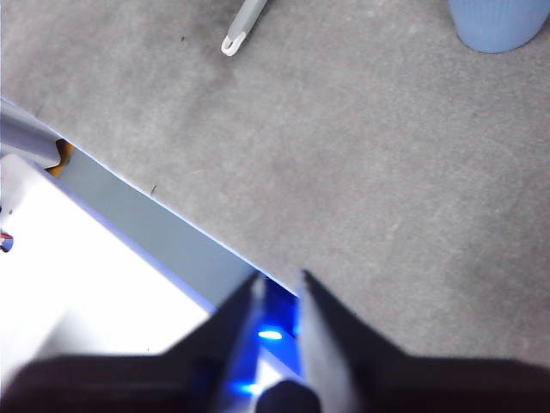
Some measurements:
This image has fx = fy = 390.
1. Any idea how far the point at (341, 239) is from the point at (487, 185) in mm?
102 millimetres.
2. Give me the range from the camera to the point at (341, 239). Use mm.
284 millimetres.
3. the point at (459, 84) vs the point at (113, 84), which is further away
The point at (113, 84).
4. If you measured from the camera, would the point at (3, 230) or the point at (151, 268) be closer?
The point at (151, 268).
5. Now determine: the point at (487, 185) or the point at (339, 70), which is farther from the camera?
The point at (339, 70).
